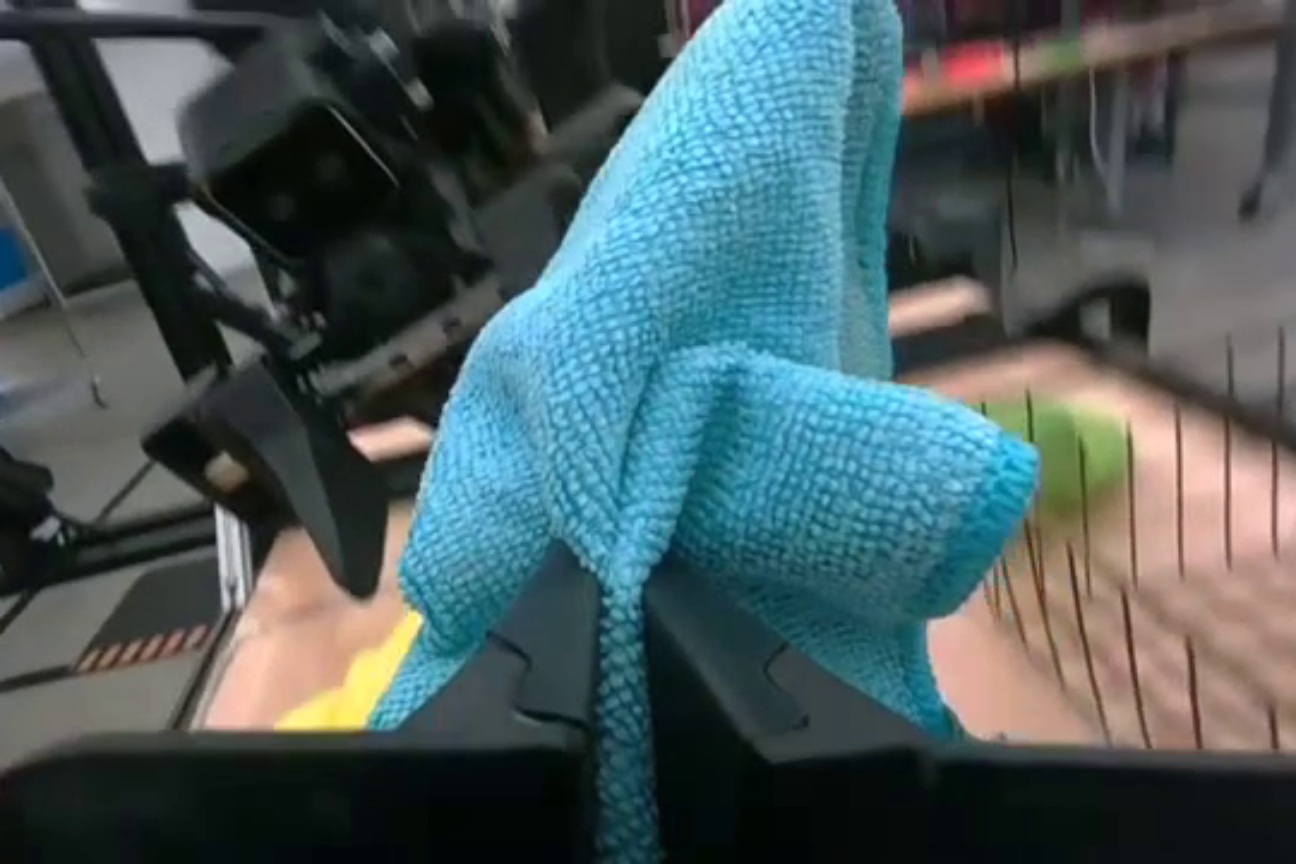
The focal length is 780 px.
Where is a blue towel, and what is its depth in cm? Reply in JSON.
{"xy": [678, 421], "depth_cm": 9.5}
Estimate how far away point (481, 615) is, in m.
0.098
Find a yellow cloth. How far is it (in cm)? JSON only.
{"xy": [327, 709], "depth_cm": 35.7}
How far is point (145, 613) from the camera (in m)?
2.179
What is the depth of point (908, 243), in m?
1.993
